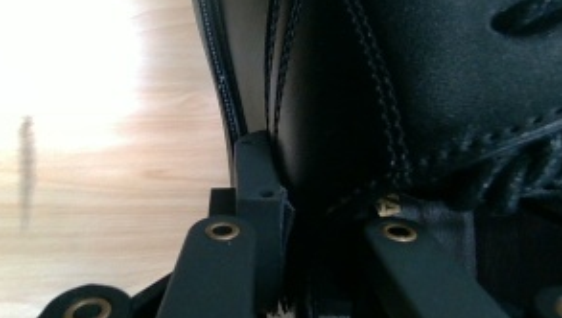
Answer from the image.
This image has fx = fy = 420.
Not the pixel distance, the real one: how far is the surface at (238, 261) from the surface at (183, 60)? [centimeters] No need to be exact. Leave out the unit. 29
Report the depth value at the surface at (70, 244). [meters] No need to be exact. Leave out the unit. 0.31
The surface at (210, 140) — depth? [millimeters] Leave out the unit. 348
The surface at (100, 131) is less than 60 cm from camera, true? Yes
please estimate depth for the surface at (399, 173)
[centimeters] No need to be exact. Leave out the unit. 7
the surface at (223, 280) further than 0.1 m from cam No
